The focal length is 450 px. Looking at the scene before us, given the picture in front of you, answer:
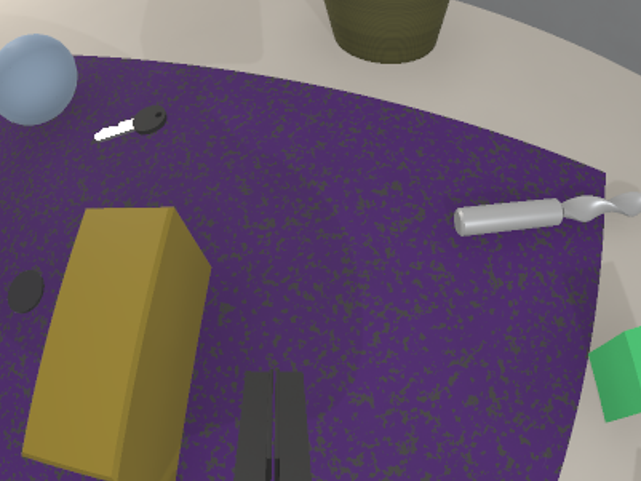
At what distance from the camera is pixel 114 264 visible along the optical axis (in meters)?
0.132

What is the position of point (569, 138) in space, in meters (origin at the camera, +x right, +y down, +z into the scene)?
(0.130, -0.055, 0.209)

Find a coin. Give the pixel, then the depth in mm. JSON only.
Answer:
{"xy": [26, 291], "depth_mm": 182}

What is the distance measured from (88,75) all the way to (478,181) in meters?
0.245

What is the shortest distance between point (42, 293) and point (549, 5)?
0.545 metres

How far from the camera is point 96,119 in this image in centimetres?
23.7

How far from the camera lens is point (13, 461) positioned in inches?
5.71

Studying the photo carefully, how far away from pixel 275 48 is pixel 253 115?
5.8cm

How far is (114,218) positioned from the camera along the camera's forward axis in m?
0.141

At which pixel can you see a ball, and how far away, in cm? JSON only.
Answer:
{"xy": [32, 79], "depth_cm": 20.1}

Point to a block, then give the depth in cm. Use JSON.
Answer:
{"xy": [120, 349], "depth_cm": 11.9}

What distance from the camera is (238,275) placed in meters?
0.182

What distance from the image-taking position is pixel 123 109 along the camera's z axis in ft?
0.781

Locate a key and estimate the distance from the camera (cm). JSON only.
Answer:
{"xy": [138, 123], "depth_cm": 22.6}

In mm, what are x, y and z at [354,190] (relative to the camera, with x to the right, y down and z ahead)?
(15, -22, 198)

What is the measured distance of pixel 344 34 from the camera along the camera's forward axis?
0.763ft

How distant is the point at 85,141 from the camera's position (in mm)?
229
